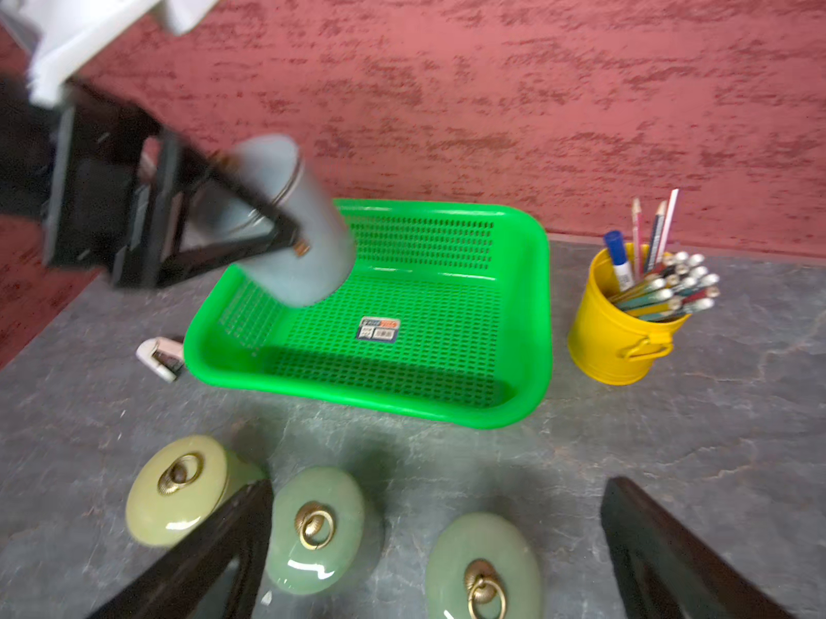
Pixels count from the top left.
jaw tip to the green basket at (449, 272) distance - 41.8 centimeters.
fingertip distance (the label at (377, 329)) - 37.5 centimeters.
the green canister at (483, 574) sideways correction - 3.3 centimeters right.
forward end effector travel left to the olive canister at (194, 473) - 13.2 centimeters.
TCP vertical move in camera frame for the green canister at (483, 574) - Down.
gripper approach offset of the green canister at (483, 574) - 6.7 centimeters.
